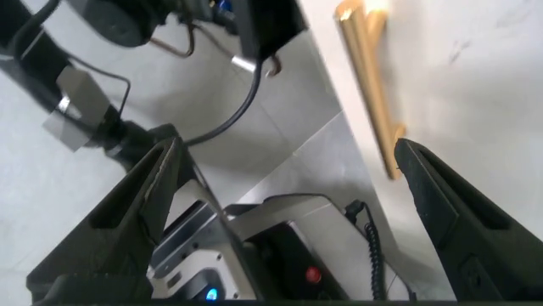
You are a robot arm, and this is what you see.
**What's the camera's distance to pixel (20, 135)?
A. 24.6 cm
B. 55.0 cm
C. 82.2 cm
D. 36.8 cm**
B

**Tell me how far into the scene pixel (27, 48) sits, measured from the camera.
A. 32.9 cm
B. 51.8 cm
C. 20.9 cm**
A

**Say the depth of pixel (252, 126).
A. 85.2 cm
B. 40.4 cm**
A

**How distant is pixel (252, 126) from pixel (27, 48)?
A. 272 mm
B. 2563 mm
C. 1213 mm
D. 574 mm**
D

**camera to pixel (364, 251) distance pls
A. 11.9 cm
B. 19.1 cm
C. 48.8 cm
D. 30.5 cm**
C

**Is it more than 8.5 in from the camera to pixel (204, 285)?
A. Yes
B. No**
A

